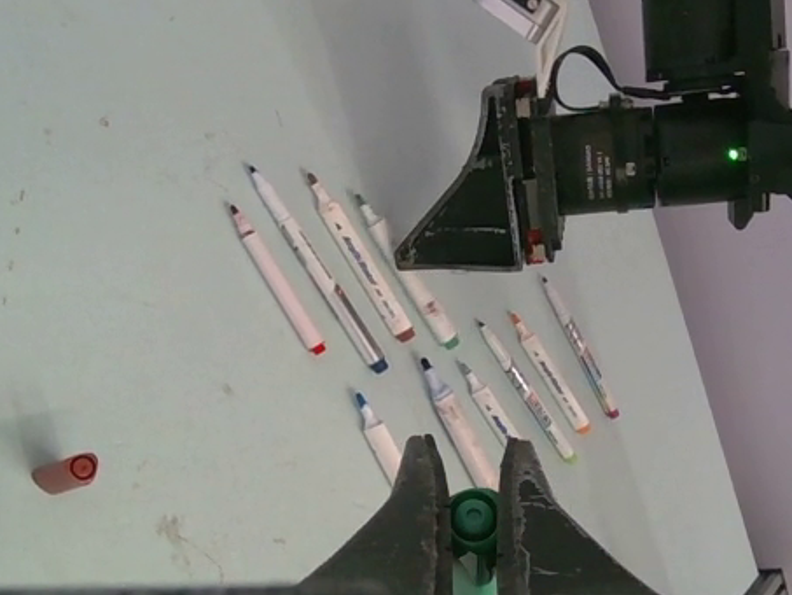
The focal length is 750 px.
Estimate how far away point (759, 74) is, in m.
0.37
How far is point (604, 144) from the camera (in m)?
0.40
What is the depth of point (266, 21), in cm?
43.6
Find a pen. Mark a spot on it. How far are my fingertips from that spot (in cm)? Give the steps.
Where the fingertips would meet: pixel (479, 452), depth ≈ 14.9 cm
Pen: pixel (329, 289), depth ≈ 41.8 cm
Forward = object depth - fingertip depth = 41.8 - 14.9 = 26.9 cm
Right of the fingertips ≈ -8.8 cm
Down from the fingertips ≈ -5.8 cm
Distance = sqrt(forward^2 + right^2 + down^2) = sqrt(26.9^2 + (-8.8)^2 + (-5.8)^2) = 28.9 cm
